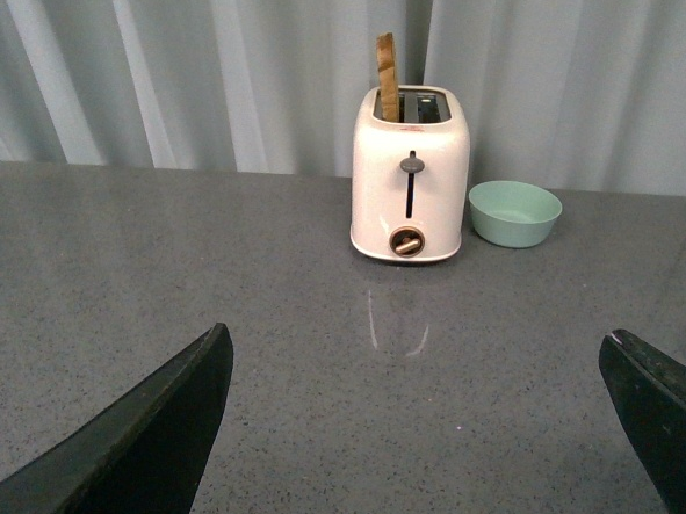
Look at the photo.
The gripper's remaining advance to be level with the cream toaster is 362 mm.
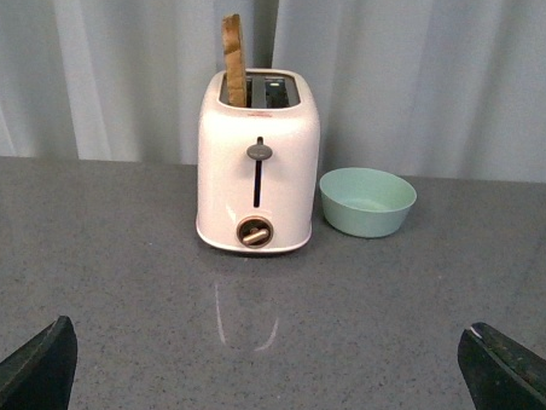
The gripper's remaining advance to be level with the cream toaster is 356 mm.
